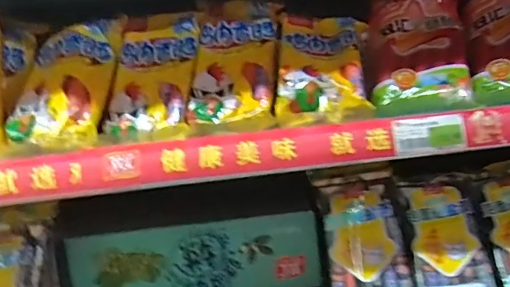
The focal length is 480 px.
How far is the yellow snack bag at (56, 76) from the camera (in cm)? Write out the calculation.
Edges: (122, 18), (13, 151)
Real span ~ 21.3 cm
Span in pixels = sqrt((122 - 13)**2 + (151 - 18)**2) = 172 px
Depth = focal length * real span / span in pixels = 480 * 21.3 / 172 = 59.4 cm
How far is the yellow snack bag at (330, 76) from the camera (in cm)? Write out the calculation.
Edges: (324, 18), (324, 122)
Real span ~ 13.5 cm
Span in pixels = 122 - 18 = 104 px
Depth = focal length * real span / span in pixels = 480 * 13.5 / 104 = 62.3 cm
